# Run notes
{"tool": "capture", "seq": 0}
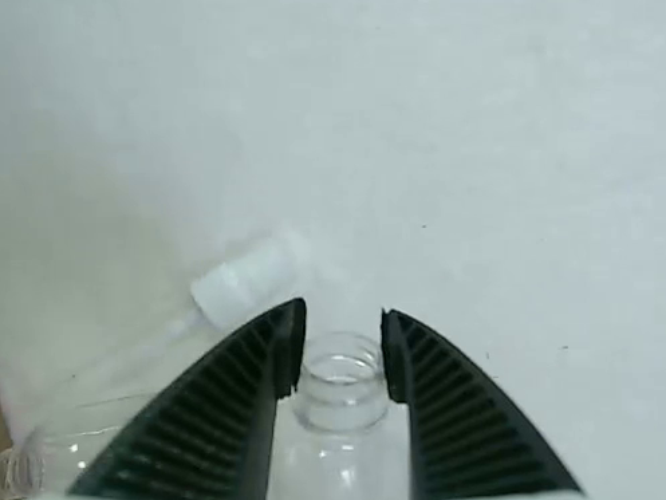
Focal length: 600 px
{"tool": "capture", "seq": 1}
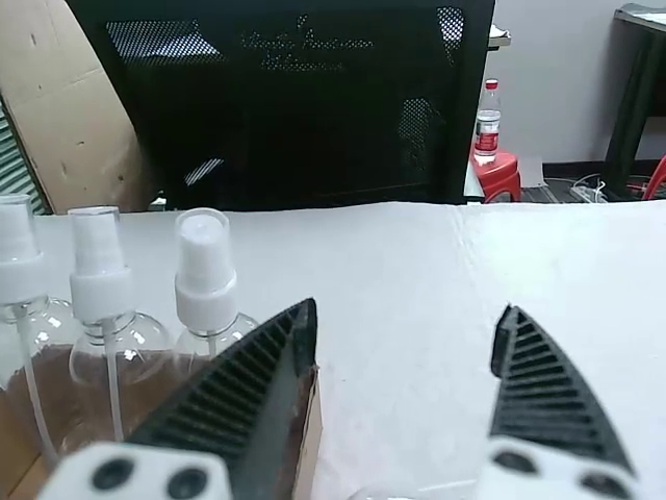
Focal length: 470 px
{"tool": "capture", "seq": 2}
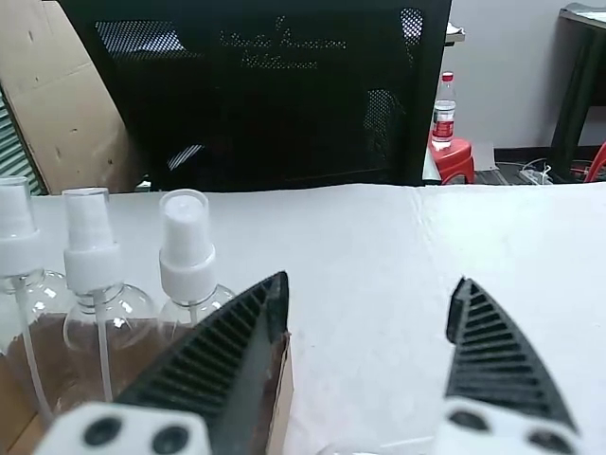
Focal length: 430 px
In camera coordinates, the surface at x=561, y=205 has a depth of 45.7 centimetres.
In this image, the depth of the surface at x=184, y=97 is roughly 55.4 centimetres.
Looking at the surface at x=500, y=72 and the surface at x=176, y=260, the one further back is the surface at x=500, y=72.
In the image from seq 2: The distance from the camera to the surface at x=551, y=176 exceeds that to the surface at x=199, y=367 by 182.8 centimetres.
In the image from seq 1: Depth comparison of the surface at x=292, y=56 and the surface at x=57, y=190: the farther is the surface at x=57, y=190.
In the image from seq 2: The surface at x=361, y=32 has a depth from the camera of 47.6 centimetres.
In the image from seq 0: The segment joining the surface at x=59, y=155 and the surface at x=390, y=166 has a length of 13.2 centimetres.
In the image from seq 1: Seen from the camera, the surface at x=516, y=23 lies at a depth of 181.0 centimetres.
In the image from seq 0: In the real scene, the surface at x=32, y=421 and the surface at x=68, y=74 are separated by 14.1 centimetres, point to point.
